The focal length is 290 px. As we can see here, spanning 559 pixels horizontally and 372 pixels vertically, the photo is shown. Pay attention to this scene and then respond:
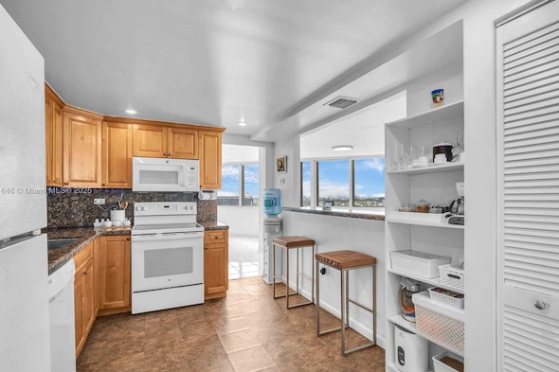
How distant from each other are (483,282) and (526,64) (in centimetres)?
105

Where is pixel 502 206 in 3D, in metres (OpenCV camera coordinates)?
(1.07, 0.10, 1.41)

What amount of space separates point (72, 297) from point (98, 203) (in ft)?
6.78

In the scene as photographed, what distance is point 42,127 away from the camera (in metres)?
0.96

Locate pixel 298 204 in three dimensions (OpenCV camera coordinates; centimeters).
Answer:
(28, 28, 418)

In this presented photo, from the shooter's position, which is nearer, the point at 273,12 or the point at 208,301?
the point at 273,12

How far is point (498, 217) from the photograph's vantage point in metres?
1.42

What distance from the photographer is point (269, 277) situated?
4340 mm

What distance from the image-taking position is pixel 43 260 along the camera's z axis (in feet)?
3.17

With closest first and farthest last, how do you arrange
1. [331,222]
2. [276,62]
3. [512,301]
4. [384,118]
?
1. [512,301]
2. [276,62]
3. [331,222]
4. [384,118]

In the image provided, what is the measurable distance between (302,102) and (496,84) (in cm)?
185

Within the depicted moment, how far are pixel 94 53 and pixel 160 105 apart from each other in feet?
3.67

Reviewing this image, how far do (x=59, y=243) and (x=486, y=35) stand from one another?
3.44 m

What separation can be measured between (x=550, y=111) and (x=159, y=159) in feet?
11.7

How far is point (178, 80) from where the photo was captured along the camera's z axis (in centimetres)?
247

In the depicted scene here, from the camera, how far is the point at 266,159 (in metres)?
4.79

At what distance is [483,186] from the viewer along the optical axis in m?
1.48

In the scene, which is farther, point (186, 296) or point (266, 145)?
point (266, 145)

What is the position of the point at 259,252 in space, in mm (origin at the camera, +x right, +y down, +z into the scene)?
(-452, 1460, 6325)

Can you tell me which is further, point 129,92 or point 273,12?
point 129,92

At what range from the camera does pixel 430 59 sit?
1.93 m

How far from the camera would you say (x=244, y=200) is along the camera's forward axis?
8.47 meters

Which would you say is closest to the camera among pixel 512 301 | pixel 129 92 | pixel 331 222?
pixel 512 301
